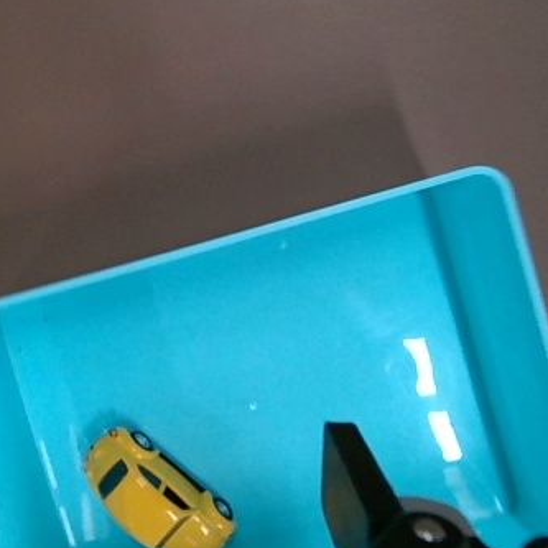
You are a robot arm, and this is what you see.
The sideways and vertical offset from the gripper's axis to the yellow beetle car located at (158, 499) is 3mm to the left and 151mm down.
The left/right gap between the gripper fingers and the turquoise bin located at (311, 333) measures 98mm to the right.
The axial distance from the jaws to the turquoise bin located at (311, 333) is 249mm.
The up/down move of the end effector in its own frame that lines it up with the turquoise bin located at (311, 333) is 55mm down.
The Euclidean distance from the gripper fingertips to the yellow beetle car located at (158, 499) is 264mm.
